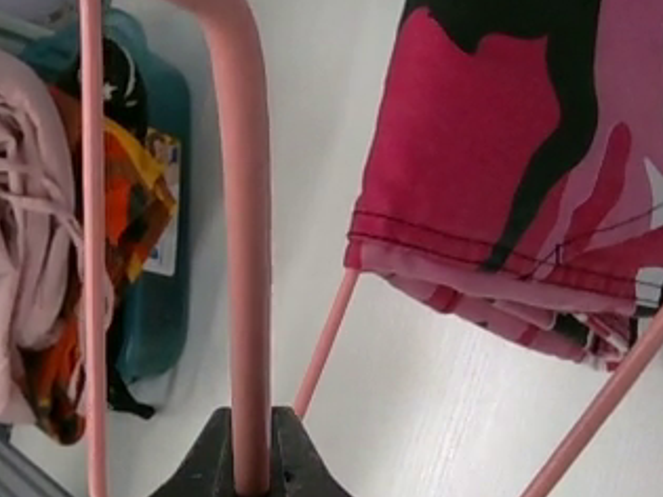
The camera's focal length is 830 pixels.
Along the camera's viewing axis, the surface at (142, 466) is 76 centimeters out.
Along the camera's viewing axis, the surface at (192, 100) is 78 centimeters out.
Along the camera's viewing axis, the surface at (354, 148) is 65 centimeters out.
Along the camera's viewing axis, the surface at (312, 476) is 10 centimeters out.
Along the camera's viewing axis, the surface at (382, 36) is 65 centimeters out.
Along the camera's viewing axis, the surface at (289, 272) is 68 centimeters out.
